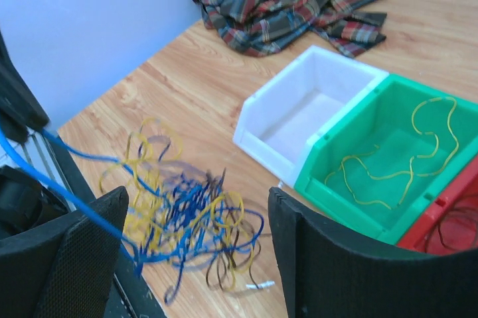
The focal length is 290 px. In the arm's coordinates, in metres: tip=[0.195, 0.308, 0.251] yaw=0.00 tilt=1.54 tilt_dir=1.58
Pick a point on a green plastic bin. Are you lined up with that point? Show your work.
Green plastic bin: pixel (375, 124)
Spot straight below the gripper: (266, 296)
Offset right in the image ≈ 0.175 m
Offset up in the image ≈ 0.197 m
Image right, in the arm's axes = (cos(yaw), sin(yaw)) = (cos(0.00), sin(0.00)) = (1.000, 0.000)
Image up, in the arm's axes = (-sin(yaw), cos(yaw)) = (0.000, 1.000)
Move = offset right × image right + offset up × image up = 0.175 × (1.000, 0.000) + 0.197 × (0.000, 1.000) = (0.175, 0.197) m
Target = tip + move = (0.195, 0.308) + (0.175, 0.197) = (0.370, 0.505) m
Distance to move = √(0.175² + 0.197²) = 0.264 m
Lined up (within 0.02 m)? 0.264 ≥ 0.02, so no
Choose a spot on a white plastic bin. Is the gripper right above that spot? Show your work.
White plastic bin: pixel (318, 87)
Spot straight below the gripper: (266, 296)
Offset right in the image ≈ 0.124 m
Offset up in the image ≈ 0.300 m
Image right, in the arm's axes = (cos(yaw), sin(yaw)) = (cos(0.00), sin(0.00)) = (1.000, 0.000)
Image up, in the arm's axes = (-sin(yaw), cos(yaw)) = (0.000, 1.000)
Move = offset right × image right + offset up × image up = 0.124 × (1.000, 0.000) + 0.300 × (0.000, 1.000) = (0.124, 0.300) m
Target = tip + move = (0.195, 0.308) + (0.124, 0.300) = (0.319, 0.608) m
Distance to move = √(0.124² + 0.300²) = 0.325 m
Lined up (within 0.02 m)? 0.325 ≥ 0.02, so no
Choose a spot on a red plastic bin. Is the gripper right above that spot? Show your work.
Red plastic bin: pixel (475, 175)
Spot straight below the gripper: (266, 296)
Offset right in the image ≈ 0.210 m
Offset up in the image ≈ 0.070 m
Image right, in the arm's axes = (cos(yaw), sin(yaw)) = (cos(0.00), sin(0.00)) = (1.000, 0.000)
Image up, in the arm's axes = (-sin(yaw), cos(yaw)) = (0.000, 1.000)
Move = offset right × image right + offset up × image up = 0.210 × (1.000, 0.000) + 0.070 × (0.000, 1.000) = (0.210, 0.070) m
Target = tip + move = (0.195, 0.308) + (0.210, 0.070) = (0.405, 0.378) m
Distance to move = √(0.210² + 0.070²) = 0.221 m
Lined up (within 0.02 m)? 0.221 ≥ 0.02, so no
